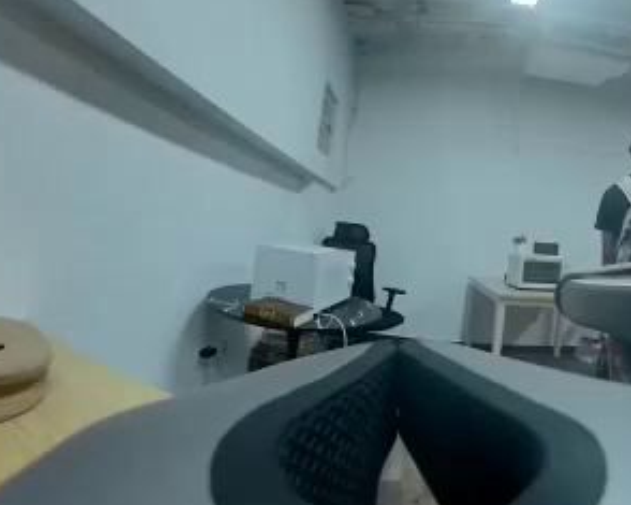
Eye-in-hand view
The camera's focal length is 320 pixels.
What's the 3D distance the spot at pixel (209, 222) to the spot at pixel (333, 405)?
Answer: 1.53 m
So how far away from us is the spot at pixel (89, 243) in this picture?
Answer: 0.94 m
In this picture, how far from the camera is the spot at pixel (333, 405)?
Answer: 0.08 m
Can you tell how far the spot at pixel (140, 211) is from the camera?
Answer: 1.11 m
